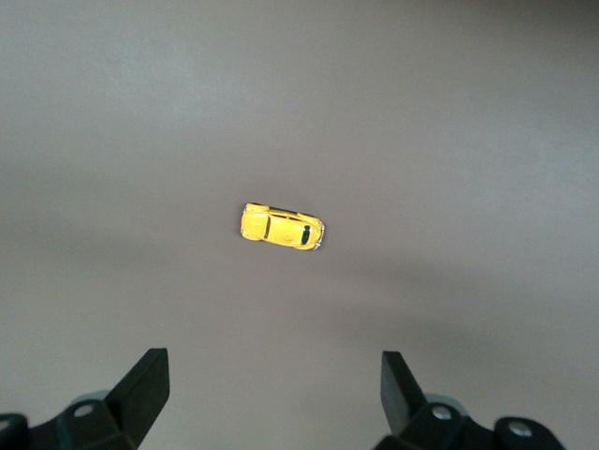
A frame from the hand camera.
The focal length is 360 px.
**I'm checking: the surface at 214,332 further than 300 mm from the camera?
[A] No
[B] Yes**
B

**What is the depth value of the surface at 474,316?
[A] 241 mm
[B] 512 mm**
B

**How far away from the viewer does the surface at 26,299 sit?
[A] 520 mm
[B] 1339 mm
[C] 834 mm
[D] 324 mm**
A

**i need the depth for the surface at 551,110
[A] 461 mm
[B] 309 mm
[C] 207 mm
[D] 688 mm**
A

